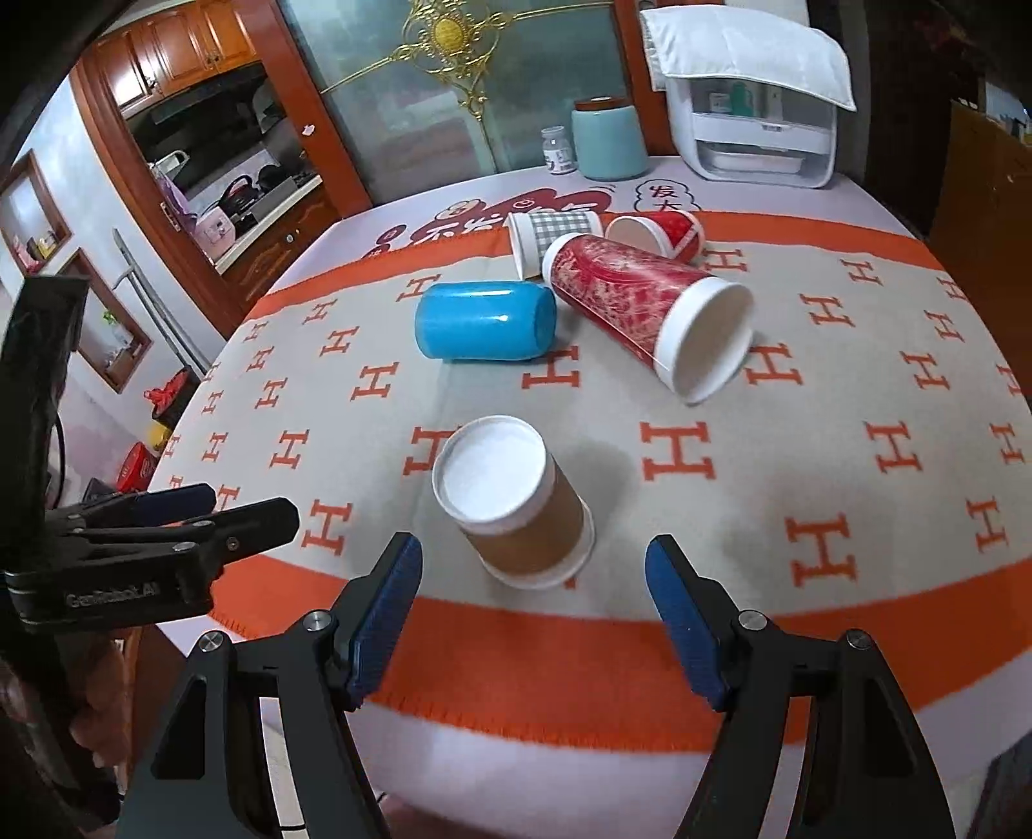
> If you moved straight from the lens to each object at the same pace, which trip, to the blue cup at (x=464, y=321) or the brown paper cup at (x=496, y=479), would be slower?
the blue cup
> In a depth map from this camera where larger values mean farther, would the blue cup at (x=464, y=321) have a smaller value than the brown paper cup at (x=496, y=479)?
no
